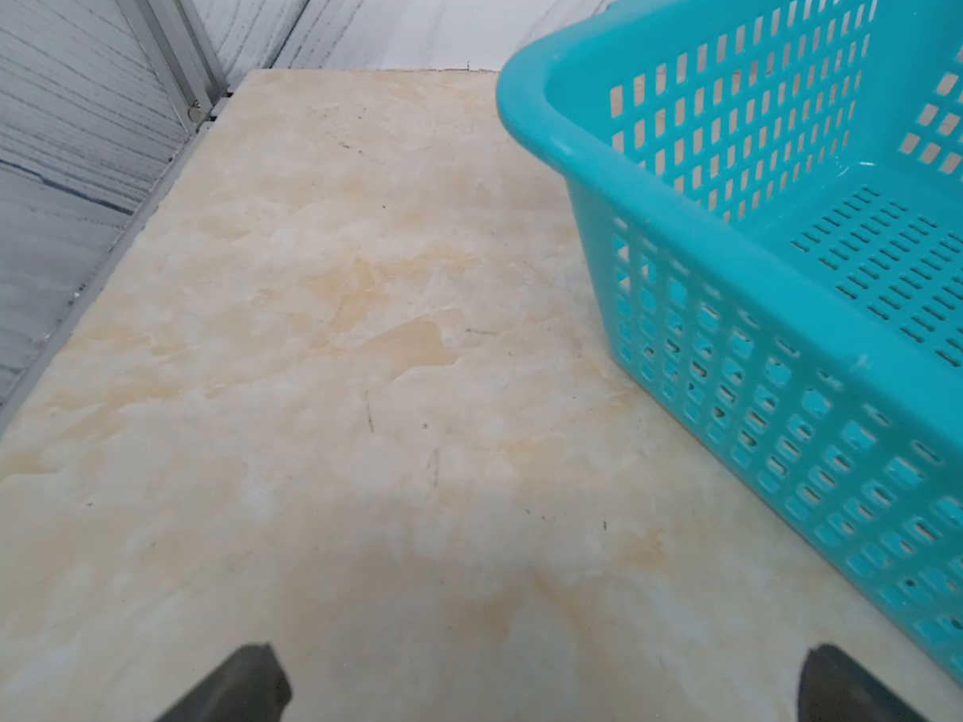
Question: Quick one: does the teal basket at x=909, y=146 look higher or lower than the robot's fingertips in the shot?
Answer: higher

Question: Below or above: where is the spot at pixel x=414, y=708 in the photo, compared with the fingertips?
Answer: below

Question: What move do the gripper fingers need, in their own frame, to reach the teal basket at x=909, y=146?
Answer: 19.8cm to the right, 5.6cm up, 22.8cm forward

